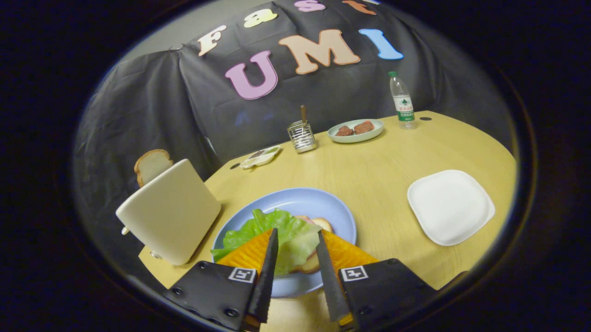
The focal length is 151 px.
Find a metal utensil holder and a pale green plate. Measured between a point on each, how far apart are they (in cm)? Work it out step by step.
Metal utensil holder: at (301, 136), depth ≈ 51.5 cm
Pale green plate: at (356, 130), depth ≈ 49.9 cm
Offset in the image plane ≈ 19.6 cm
Depth offset = 51.5 − 49.9 = 1.6 cm
Distance = √(offset in the image plane² + depth offset²) = √(19.6² + 1.6²) = 19.7 cm
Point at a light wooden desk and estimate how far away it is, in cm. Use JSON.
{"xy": [369, 175], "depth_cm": 28.4}
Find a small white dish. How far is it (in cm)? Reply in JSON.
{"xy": [261, 156], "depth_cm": 61.6}
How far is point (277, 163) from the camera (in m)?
0.526
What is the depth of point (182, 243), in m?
0.191
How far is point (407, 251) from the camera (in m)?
0.115
